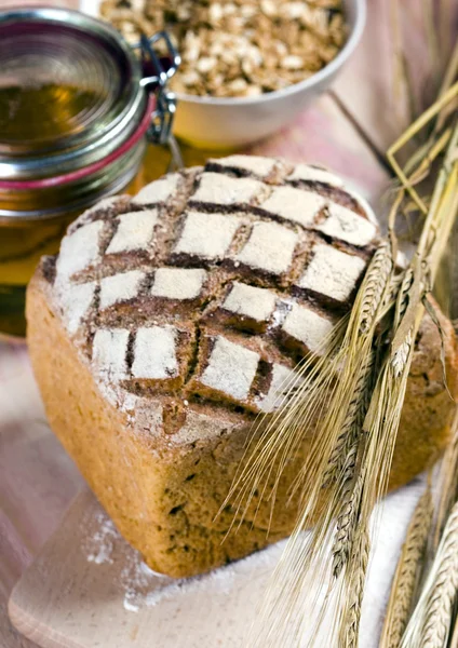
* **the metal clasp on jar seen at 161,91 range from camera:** 0.516 m
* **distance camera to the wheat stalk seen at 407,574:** 0.450 m
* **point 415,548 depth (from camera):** 0.458 m
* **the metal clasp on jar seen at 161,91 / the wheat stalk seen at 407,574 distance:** 0.215 m
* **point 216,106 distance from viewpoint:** 0.565 m
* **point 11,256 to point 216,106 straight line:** 0.120 m
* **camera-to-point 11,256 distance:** 0.513 m
